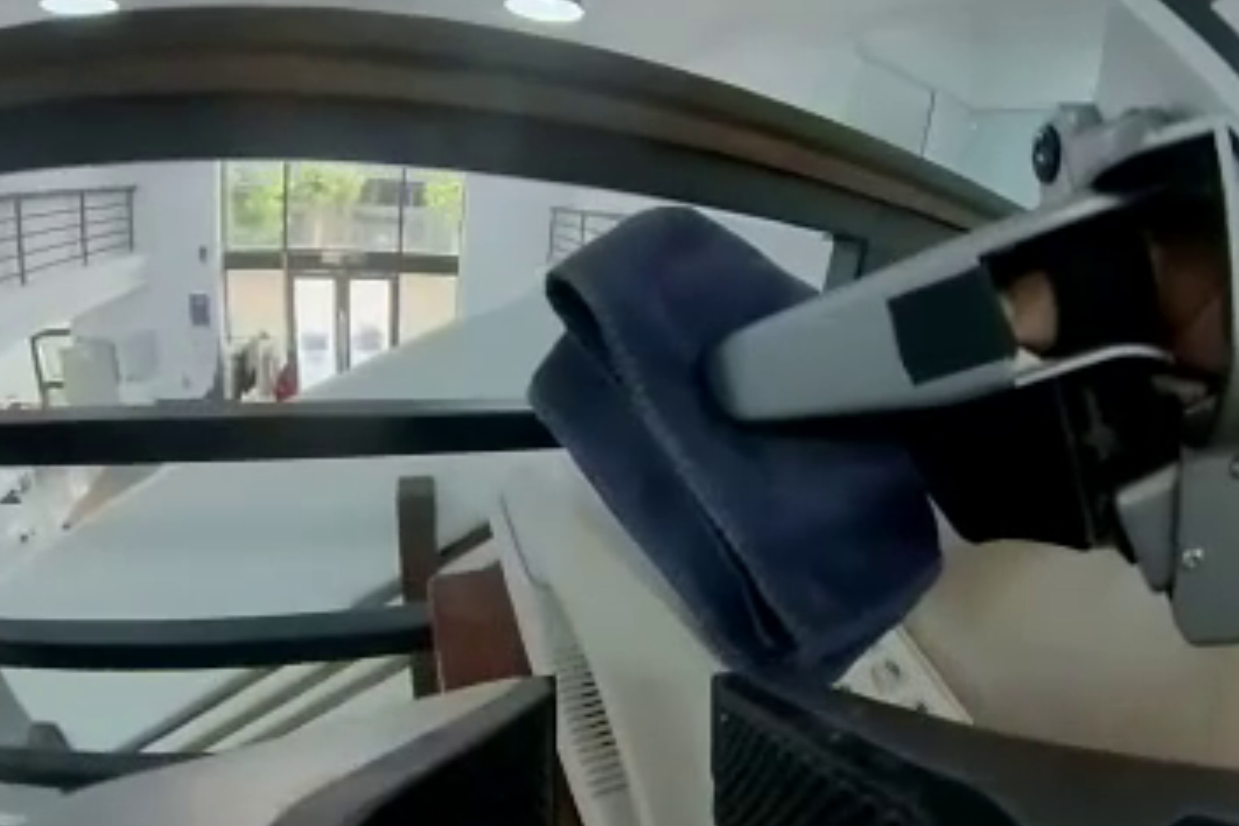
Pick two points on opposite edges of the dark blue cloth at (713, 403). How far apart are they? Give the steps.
Physical size ≈ 13.3 cm
Endpoints: (592, 243), (884, 628)
Size in pixels = sqrt((884 - 592)^2 + (628 - 243)^2) = 483 px
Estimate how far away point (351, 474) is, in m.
1.963
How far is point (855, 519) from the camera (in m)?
0.134
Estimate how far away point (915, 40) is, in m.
3.535
